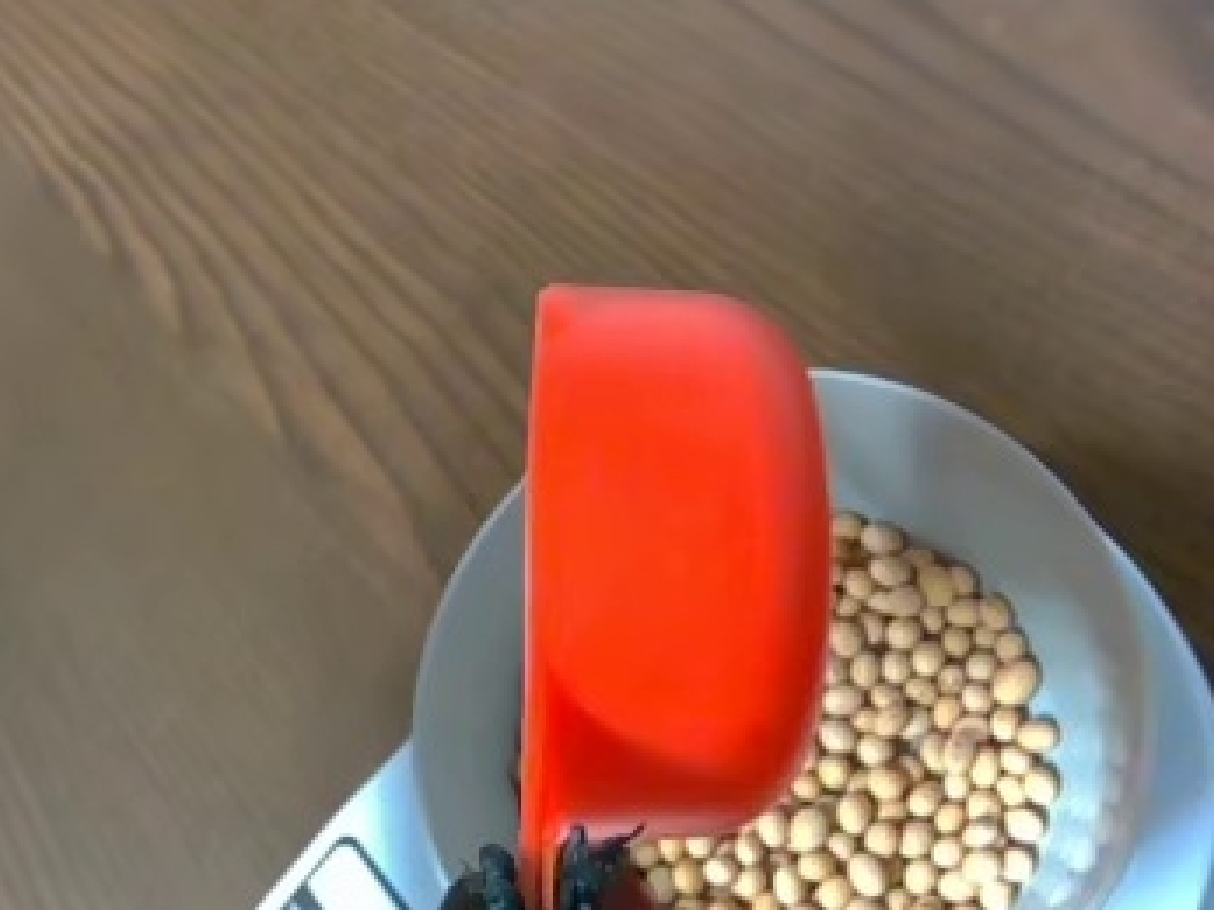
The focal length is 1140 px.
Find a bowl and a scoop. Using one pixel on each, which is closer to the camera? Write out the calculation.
Bowl: pixel (928, 470), depth ≈ 20.1 cm
Scoop: pixel (680, 509), depth ≈ 10.7 cm
Depths: 10.7 < 20.1
Closer to the camera: scoop
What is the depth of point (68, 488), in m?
0.397
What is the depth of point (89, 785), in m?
0.342
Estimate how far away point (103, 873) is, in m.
0.328
